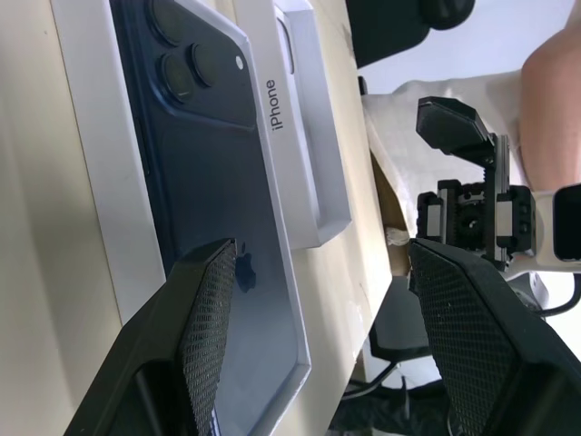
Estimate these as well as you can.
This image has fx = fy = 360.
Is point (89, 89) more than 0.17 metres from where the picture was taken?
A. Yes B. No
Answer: B
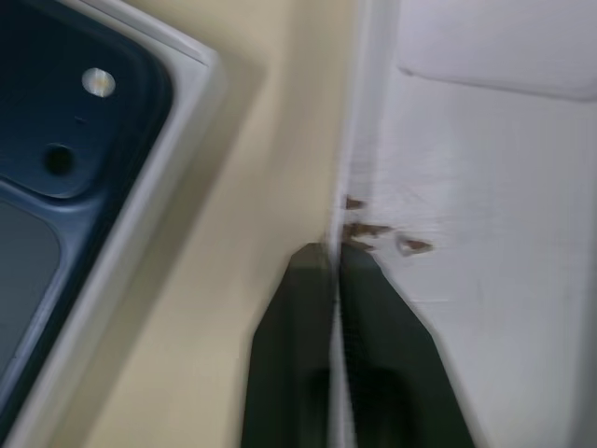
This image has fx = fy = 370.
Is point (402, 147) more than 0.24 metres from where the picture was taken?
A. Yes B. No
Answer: B
